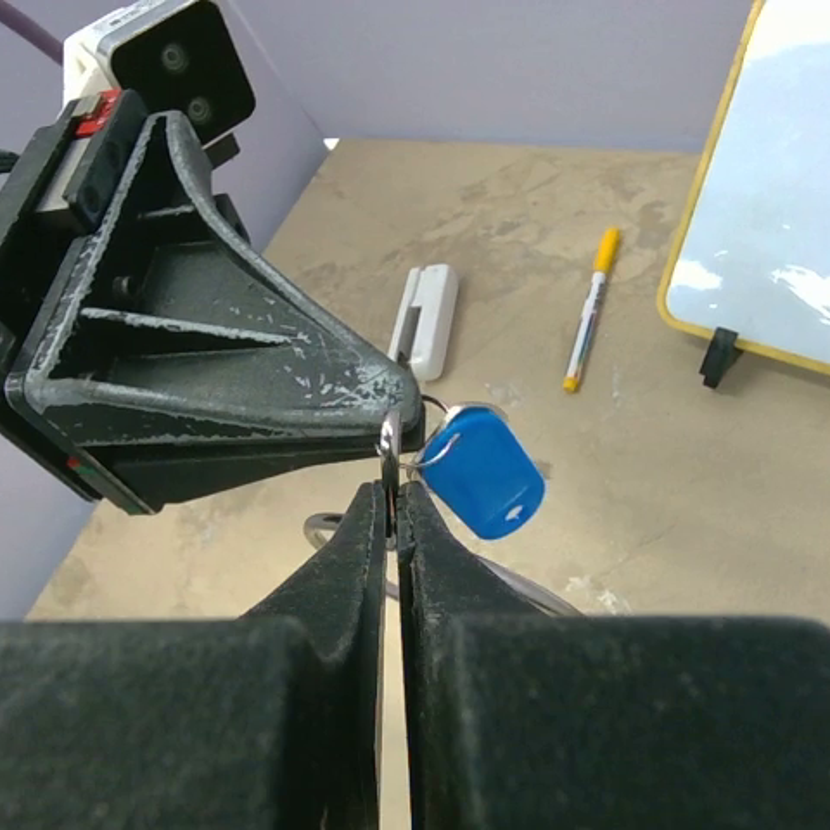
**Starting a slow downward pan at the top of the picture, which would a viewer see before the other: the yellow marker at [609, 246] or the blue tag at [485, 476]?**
the yellow marker

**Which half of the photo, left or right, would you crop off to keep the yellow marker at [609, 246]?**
left

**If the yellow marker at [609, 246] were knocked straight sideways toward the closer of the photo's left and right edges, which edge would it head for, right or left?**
right

